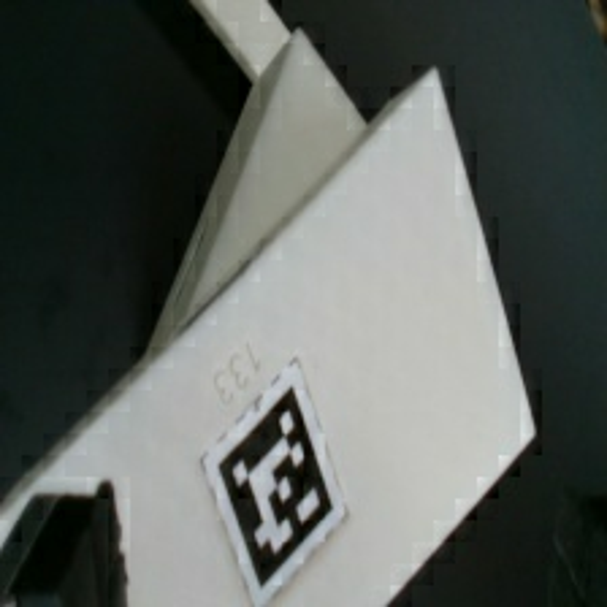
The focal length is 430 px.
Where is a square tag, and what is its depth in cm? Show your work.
Position in the image: (272, 480)
Edge pixels: (217, 504), (329, 464)
Size in the image = √((329 - 217)² + (504 - 464)²) = 119 px
Physical size ≈ 2.6 cm
Depth = focal length × physical size / size in the image = 430 × 2.6 / 119 = 9.4 cm
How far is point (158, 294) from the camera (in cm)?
25.2
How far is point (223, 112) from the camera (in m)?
0.250
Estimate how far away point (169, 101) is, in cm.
24.3
